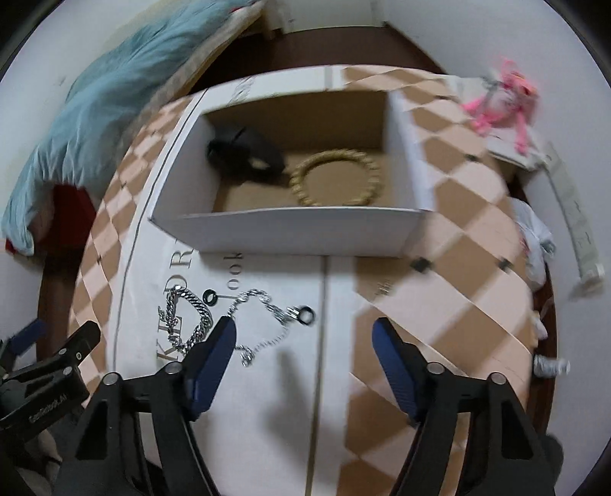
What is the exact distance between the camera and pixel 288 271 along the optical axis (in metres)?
0.19

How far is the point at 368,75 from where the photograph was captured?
10.43 inches

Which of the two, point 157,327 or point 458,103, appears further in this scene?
point 458,103

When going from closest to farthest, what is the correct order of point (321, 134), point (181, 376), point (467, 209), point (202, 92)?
point (181, 376)
point (467, 209)
point (321, 134)
point (202, 92)

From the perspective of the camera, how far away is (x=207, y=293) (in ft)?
0.62

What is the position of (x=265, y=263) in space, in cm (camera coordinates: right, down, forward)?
(-3.1, 0.3, 19.1)

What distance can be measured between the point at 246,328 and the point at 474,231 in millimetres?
209

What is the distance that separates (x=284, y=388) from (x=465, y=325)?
145 mm

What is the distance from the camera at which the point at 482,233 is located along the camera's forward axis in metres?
0.16

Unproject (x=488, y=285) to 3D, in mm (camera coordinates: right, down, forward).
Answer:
(152, 22, 149)

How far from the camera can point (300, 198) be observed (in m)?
0.20

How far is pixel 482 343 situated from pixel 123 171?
1.726ft

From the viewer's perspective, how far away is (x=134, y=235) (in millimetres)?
235

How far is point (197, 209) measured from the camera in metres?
0.19

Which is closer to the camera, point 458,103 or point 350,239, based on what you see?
point 350,239

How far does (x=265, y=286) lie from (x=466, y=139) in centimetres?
27.2

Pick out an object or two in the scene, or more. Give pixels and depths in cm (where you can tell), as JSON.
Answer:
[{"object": "gold beaded bracelet", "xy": [336, 177]}, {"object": "open white cardboard box", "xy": [290, 229], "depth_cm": 14.3}, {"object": "pink toy", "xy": [500, 103]}]

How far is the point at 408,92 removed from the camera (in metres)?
0.24
